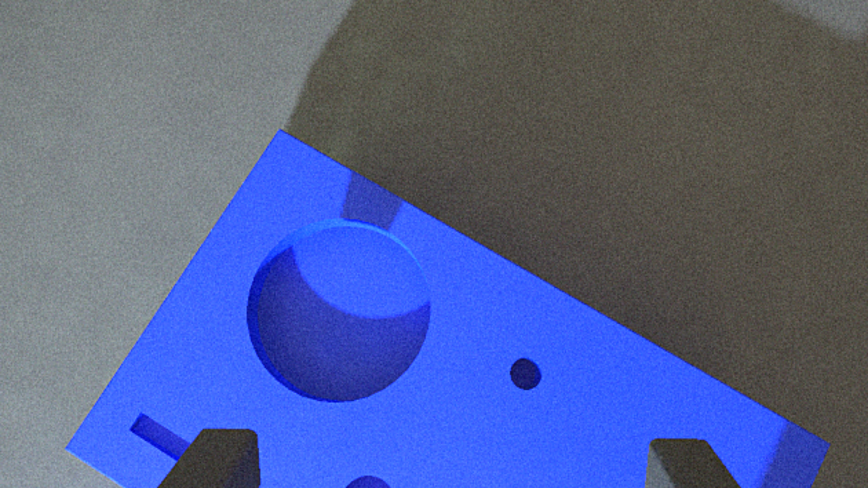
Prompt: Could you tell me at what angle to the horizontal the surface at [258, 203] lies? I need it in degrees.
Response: 0°

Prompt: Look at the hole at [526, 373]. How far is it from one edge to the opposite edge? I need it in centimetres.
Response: 0.8 centimeters

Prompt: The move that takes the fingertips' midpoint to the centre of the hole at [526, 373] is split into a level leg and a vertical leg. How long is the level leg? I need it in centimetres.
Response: 2.5 centimeters

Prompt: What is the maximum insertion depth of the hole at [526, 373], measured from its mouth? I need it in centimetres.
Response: 1.1 centimeters

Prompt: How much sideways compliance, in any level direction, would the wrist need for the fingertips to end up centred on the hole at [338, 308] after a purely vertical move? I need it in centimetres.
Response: 4.2 centimeters

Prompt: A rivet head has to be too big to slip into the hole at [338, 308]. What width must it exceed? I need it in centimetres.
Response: 4.5 centimeters

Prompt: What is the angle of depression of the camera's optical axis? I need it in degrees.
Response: 79°

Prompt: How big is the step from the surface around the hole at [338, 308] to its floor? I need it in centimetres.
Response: 0.9 centimeters

